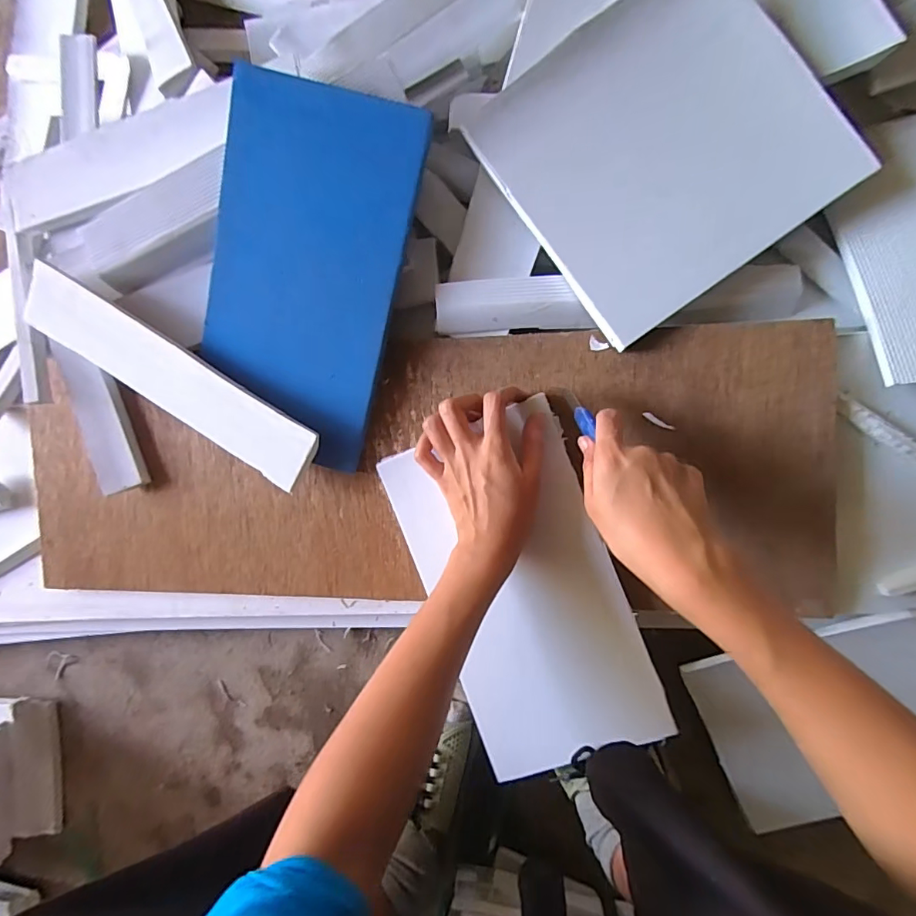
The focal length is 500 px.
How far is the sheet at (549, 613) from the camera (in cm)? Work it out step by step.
Edge pixels: (509, 405), (644, 744)
Actual span ≈ 29.8 cm
Span in the image = √((644 - 509)² + (744 - 405)²) = 365 px
Distance = focal length · actual span / span in the image = 500 · 29.8 / 365 = 40.8 cm
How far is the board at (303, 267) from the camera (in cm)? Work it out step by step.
Edge pixels: (396, 103), (317, 465)
Actual span ≈ 29.9 cm
Span in the image = √((396 - 317)² + (465 - 103)²) = 371 px
Distance = focal length · actual span / span in the image = 500 · 29.9 / 371 = 40.3 cm
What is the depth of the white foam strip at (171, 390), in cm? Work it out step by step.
Edge pixels: (29, 287), (306, 466)
Actual span ≈ 28.0 cm
Span in the image = √((306 - 29)² + (466 - 287)²) = 330 px
Distance = focal length · actual span / span in the image = 500 · 28.0 / 330 = 42.4 cm
